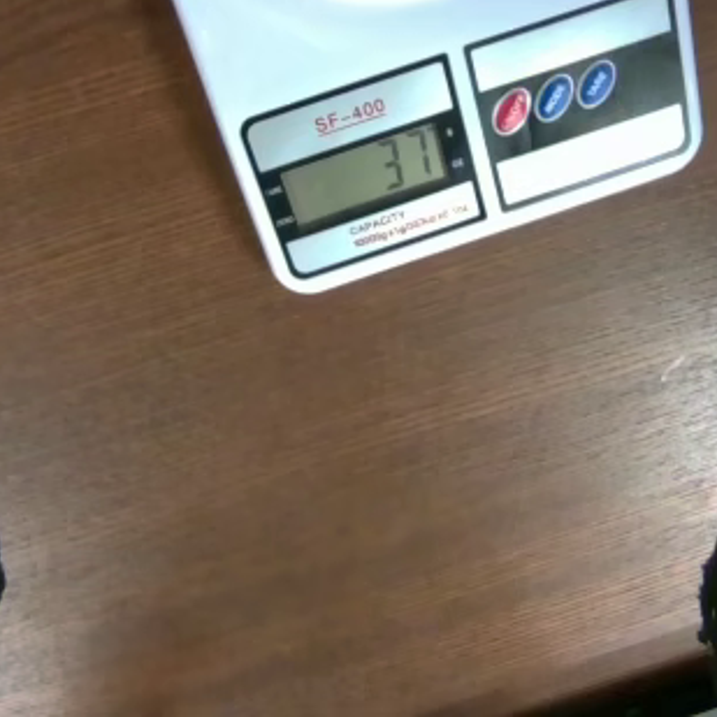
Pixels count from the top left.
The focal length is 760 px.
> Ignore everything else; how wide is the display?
roughly 1.9 centimetres
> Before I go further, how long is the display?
roughly 5.1 centimetres
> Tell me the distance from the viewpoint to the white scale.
roughly 23.3 centimetres
